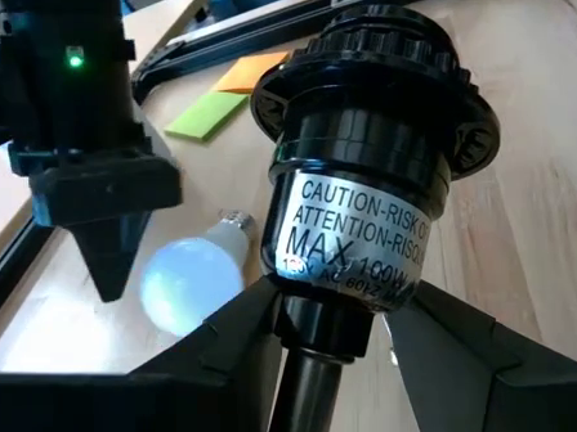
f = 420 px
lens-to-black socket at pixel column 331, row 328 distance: 0.08 m
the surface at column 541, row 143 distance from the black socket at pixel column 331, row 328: 0.25 m
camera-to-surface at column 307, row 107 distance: 0.09 m
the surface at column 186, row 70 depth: 0.59 m
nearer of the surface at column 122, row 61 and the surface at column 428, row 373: The surface at column 428, row 373
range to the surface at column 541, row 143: 0.26 m
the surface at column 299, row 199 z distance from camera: 0.08 m
